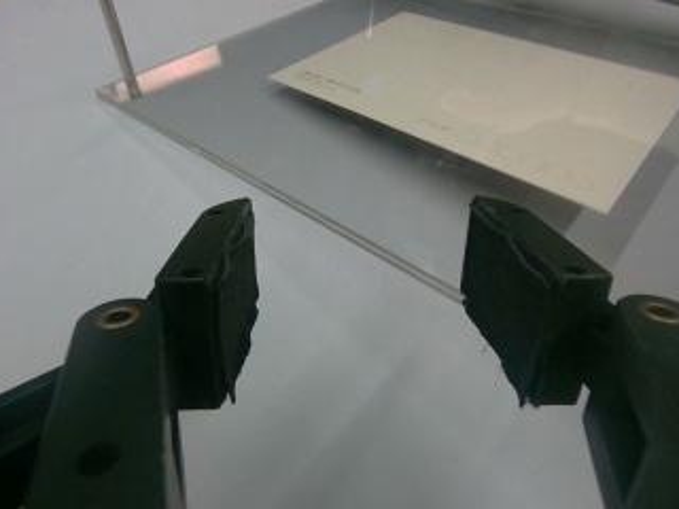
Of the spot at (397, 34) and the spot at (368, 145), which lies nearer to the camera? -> spot at (368, 145)
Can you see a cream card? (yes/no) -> yes
